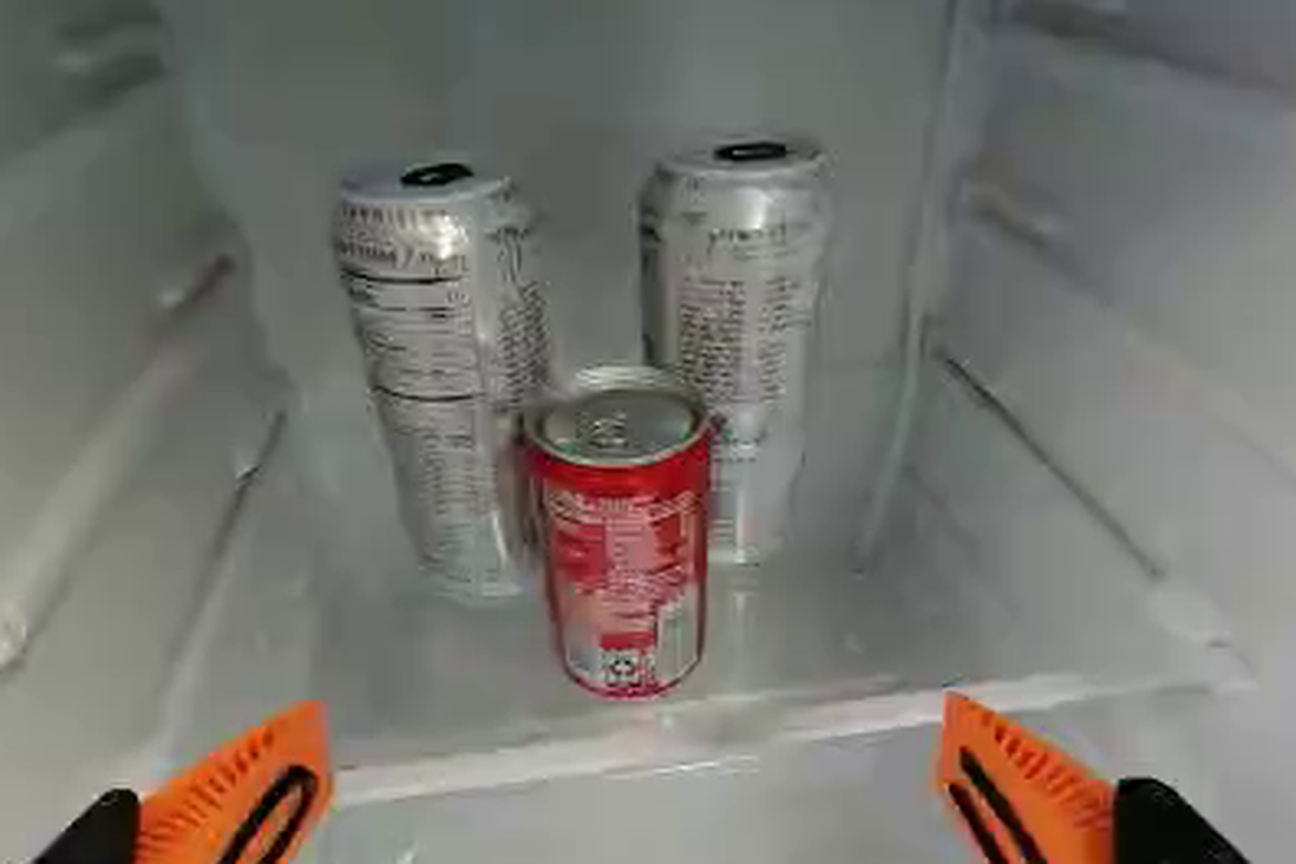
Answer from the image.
Q: 3.6 cm of clearance, enough for the small red can located at (620, 450)? (yes/no)
A: no
